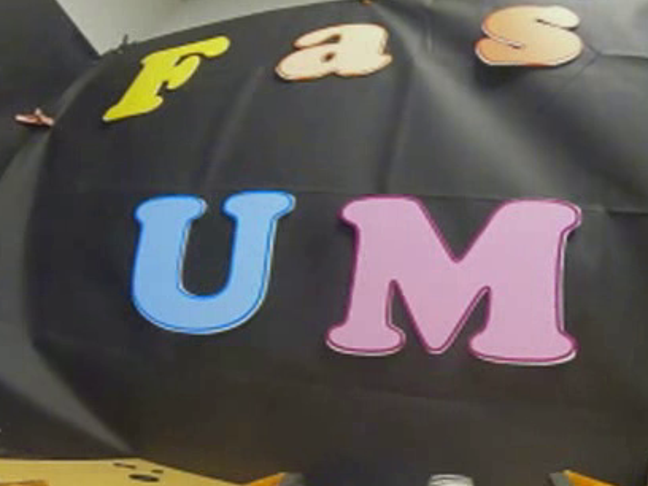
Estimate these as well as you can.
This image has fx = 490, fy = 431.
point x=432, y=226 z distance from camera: 74.4 cm
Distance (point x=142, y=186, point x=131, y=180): 2.8 cm
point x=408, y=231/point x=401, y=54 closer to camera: point x=408, y=231
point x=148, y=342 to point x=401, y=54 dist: 78.1 cm
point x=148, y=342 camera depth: 86.2 cm
